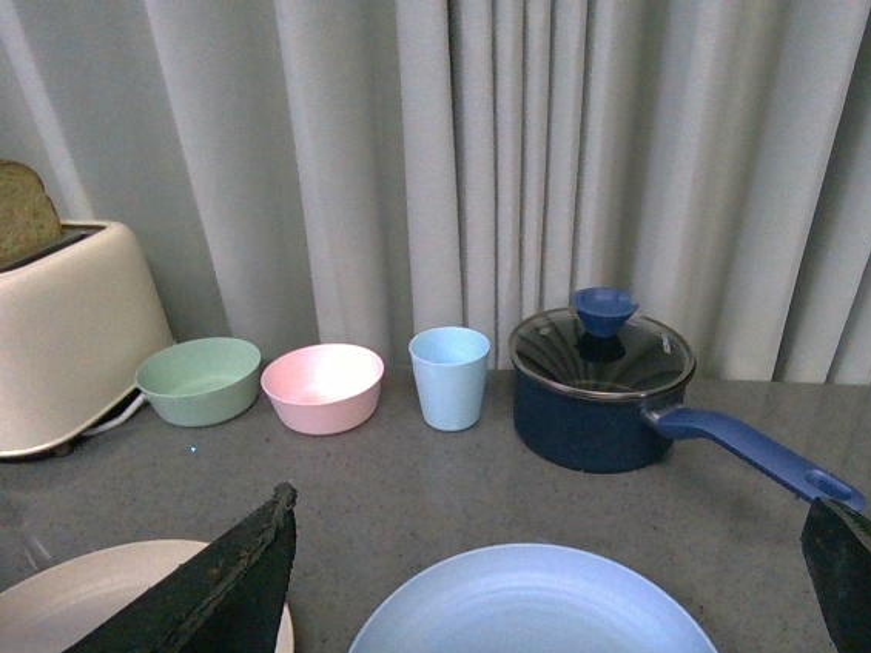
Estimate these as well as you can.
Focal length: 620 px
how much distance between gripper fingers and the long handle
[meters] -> 0.357 metres away.
